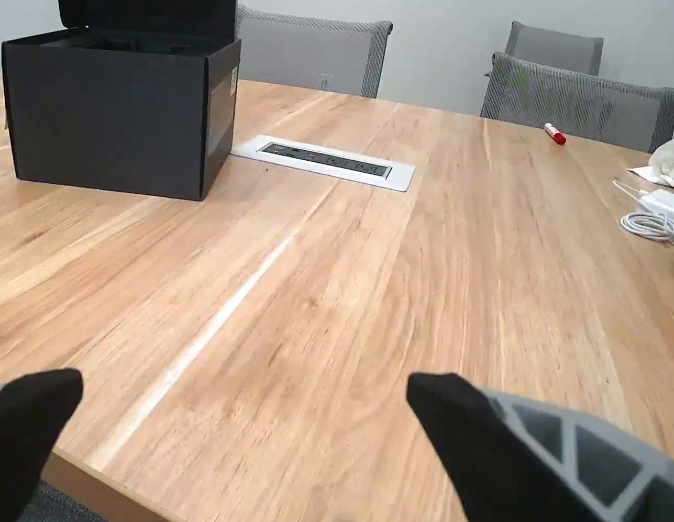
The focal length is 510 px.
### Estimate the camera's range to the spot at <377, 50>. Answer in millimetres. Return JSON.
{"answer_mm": 1244}

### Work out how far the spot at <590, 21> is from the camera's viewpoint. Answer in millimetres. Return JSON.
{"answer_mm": 2482}

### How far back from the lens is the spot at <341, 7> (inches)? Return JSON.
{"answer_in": 108.5}

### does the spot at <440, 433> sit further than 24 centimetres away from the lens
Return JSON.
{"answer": false}

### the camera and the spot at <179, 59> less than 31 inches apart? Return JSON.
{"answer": true}

